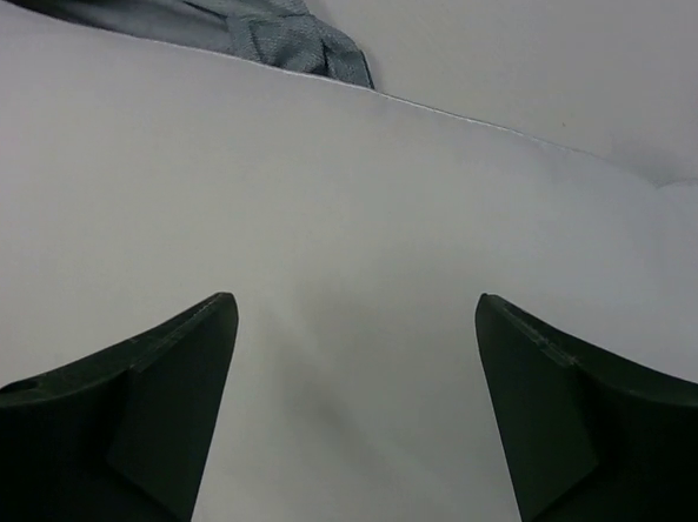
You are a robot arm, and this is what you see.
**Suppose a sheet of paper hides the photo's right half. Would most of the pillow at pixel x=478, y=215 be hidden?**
yes

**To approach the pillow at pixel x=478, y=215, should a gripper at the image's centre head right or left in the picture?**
right

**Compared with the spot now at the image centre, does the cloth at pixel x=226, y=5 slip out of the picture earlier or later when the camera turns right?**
earlier

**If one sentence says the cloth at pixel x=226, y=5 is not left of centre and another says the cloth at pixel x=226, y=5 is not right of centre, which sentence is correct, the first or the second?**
the second

